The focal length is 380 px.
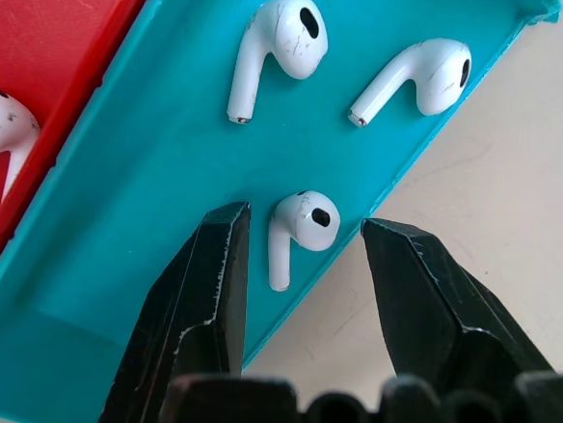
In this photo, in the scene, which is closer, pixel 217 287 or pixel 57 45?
pixel 217 287

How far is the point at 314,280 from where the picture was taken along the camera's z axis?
0.120 metres

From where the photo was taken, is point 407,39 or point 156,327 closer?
point 156,327

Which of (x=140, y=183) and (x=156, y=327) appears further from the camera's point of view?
(x=140, y=183)

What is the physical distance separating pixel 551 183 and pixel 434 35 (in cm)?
6.6

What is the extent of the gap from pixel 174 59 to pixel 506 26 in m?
0.088

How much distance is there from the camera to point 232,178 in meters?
0.103

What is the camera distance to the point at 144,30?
6.1 cm

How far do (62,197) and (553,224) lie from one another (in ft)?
0.490

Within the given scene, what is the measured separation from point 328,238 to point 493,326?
46 millimetres

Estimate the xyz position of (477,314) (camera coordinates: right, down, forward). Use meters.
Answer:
(0.033, 0.017, 0.065)

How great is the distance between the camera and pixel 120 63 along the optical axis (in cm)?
6.4

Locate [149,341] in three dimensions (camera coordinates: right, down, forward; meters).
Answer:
(-0.021, 0.021, 0.060)

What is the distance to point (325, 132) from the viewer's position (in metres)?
0.103

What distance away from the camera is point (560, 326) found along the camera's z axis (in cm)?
14.9

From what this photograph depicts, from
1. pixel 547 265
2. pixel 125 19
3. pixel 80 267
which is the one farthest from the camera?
pixel 547 265

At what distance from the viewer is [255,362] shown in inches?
5.05

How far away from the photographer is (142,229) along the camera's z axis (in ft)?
0.350

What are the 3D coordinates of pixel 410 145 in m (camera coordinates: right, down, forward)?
(0.037, -0.019, 0.110)

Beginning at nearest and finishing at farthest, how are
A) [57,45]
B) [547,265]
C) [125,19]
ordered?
[125,19] → [57,45] → [547,265]

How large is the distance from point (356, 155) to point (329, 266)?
35mm

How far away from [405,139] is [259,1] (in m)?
0.054

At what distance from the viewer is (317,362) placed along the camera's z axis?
0.433 feet
